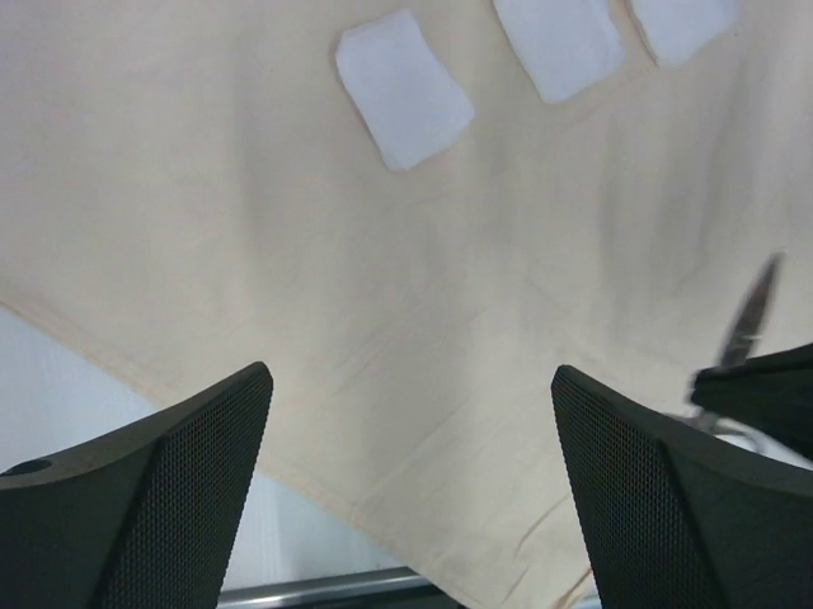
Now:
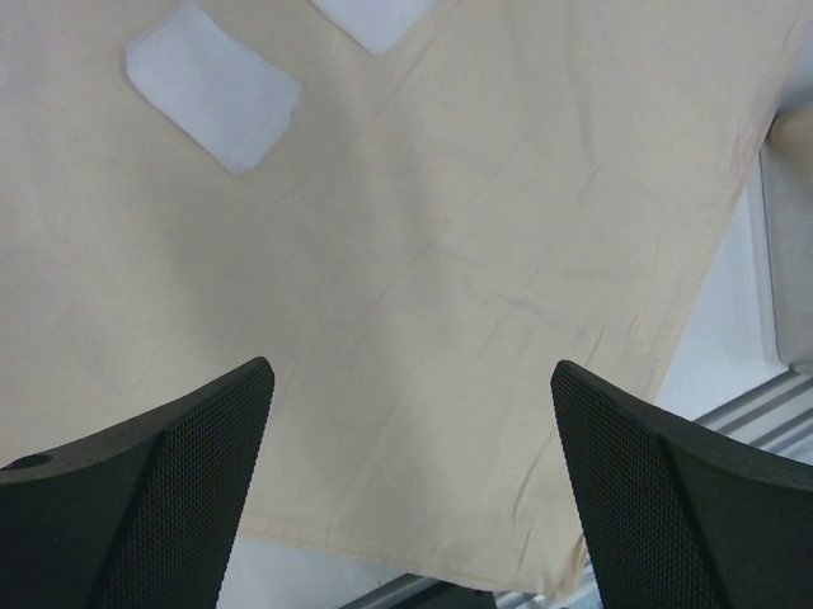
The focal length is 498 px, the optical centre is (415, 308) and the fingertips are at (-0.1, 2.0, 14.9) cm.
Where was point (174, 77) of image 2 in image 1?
[372, 71]
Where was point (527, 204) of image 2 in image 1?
[630, 276]
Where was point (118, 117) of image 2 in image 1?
[314, 91]
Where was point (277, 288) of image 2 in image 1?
[389, 279]
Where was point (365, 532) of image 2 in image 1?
[384, 517]
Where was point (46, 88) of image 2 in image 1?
[266, 49]
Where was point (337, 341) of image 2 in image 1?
[422, 342]
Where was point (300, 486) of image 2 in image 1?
[345, 458]
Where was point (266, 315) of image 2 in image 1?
[371, 299]
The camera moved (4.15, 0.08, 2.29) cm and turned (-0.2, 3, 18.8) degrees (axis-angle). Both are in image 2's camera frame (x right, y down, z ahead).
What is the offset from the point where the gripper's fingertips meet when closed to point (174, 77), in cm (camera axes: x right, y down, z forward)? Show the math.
Match in image 1: (372, 71)
Lens distortion: small
Without the rotation = (372, 71) rotated by (0.2, -3, -18.8) degrees = (270, 98)
Parallax in x = 270 − 174 = 96 px
Pixels from centre = 270 − 415 = -145 px
Depth = (focal length × move right − pixels from centre × move ahead) / parallax = (498 × 4.15 − (-145) × 2.29) / 96 = (2066.7 − (-332.05)) / 96 = 2398.75 / 96 = 25.0 cm
Right of the camera ≈ -12.3 cm
Down from the camera ≈ -11.8 cm
Offset = (right, down, depth) − fingertips = (-12.3, -11.8, 25.0) − (-0.1, 2.0, 14.9) = (-12.2, -13.8, 10.1) cm
Between the fingers? no
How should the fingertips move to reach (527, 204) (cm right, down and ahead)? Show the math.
Match in image 1: (630, 276)
Lens distortion: small
Without the rotation = (630, 276) rotated by (0.2, -3, -18.8) degrees = (579, 213)
Parallax in x = 579 − 527 = 52 px
Pixels from centre = 579 − 415 = 164 px
Depth = (focal length × move right − pixels from centre × move ahead) / parallax = (498 × 4.15 − 164 × 2.29) / 52 = (2066.7 − 375.56) / 52 = 1691.14 / 52 = 32.5 cm
Right of the camera = (x − centre x) × depth / focal length = (527 − 415) × 32.5 / 498 = 7.3 cm
Down from the camera = (y − centre y) × depth / focal length = (204 − 308) × 32.5 / 498 = -6.8 cm
Offset = (right, down, depth) − fingertips = (7.3, -6.8, 32.5) − (-0.1, 2.0, 14.9) = (7.4, -8.8, 17.6) cm
Between the fingers? no
